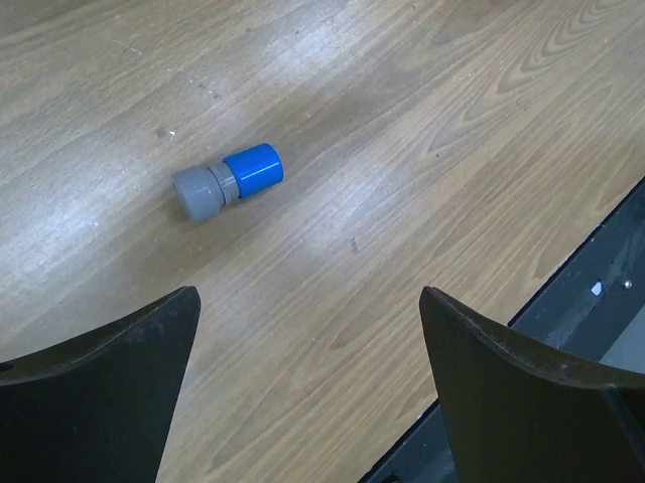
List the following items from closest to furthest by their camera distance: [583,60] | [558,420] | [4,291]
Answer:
[558,420], [4,291], [583,60]

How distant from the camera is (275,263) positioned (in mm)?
280

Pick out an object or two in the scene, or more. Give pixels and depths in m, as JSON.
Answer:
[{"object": "short blue-and-grey cylinder", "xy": [227, 181], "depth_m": 0.235}]

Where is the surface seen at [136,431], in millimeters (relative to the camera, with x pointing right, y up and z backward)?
(-49, -48, -101)

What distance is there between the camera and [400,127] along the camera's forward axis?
0.309 meters

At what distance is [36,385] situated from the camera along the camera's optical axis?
67 mm

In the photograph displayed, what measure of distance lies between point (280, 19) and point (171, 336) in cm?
23.1

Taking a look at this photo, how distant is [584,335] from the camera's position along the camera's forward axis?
42.1 cm

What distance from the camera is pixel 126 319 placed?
0.109 m

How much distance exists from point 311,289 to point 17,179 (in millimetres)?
191

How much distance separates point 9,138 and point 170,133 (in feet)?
0.274

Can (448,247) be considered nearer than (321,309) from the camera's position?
No

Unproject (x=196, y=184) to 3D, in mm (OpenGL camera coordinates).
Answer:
(-74, 35, -225)

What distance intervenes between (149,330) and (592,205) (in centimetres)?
44.9

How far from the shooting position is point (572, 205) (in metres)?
0.397

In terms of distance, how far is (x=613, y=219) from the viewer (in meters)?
0.425

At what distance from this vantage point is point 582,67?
38.2 cm

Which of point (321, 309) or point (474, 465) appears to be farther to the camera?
point (321, 309)
